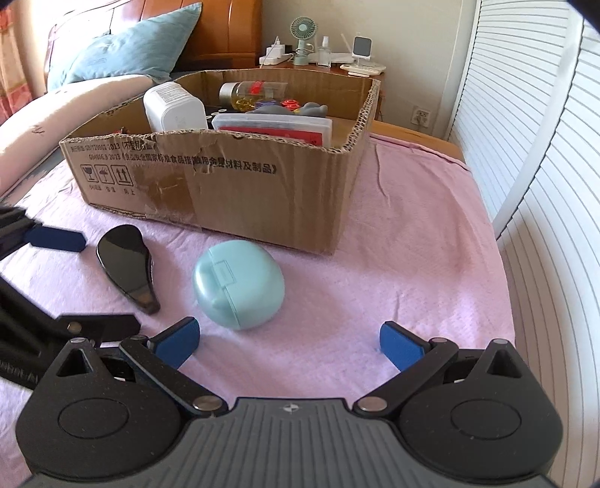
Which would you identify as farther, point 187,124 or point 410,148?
point 410,148

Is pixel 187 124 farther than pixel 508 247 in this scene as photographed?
No

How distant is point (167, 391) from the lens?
0.194 feet

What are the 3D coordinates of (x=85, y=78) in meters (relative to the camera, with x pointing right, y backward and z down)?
(-0.893, -0.757, -0.770)

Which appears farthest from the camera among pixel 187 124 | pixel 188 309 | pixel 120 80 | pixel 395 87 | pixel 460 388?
pixel 395 87

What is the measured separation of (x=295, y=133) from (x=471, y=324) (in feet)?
0.56

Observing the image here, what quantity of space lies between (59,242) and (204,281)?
13.6 centimetres

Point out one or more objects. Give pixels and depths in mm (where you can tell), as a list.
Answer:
- paddle [128, 266]: 162 mm
- clear bottle [251, 92]
- cloth [413, 262]: 184 mm
- white jug [174, 109]: 191 mm
- round blue case [238, 283]: 145 mm
- box [244, 176]: 147 mm

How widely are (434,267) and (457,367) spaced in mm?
118

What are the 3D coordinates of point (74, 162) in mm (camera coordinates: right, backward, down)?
(-193, -180, -84)

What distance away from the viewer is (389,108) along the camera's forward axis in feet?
3.52

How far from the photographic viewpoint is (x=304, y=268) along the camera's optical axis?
177 mm

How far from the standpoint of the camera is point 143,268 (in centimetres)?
16.1

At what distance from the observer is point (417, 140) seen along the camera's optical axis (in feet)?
1.08

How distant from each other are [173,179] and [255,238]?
68 mm

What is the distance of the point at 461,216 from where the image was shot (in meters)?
0.22

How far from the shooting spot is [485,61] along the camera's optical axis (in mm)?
589

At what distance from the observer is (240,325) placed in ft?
0.47
